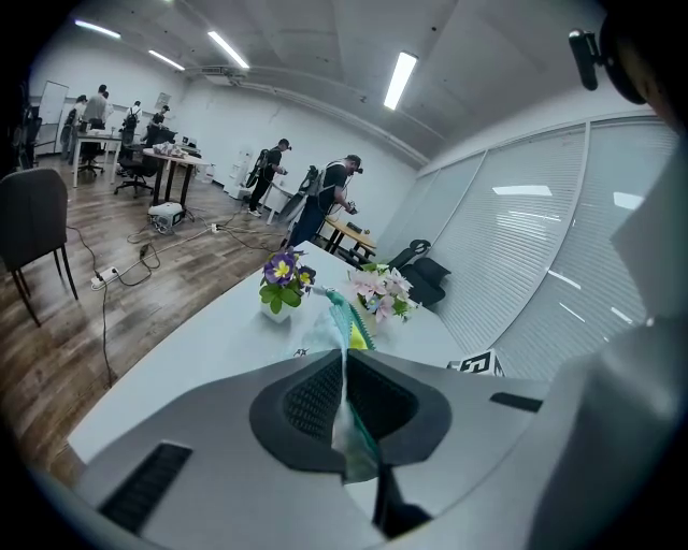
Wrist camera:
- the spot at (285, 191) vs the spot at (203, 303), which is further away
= spot at (285, 191)
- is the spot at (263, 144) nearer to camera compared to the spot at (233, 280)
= nope
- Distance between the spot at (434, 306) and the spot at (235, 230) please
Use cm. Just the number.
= 262
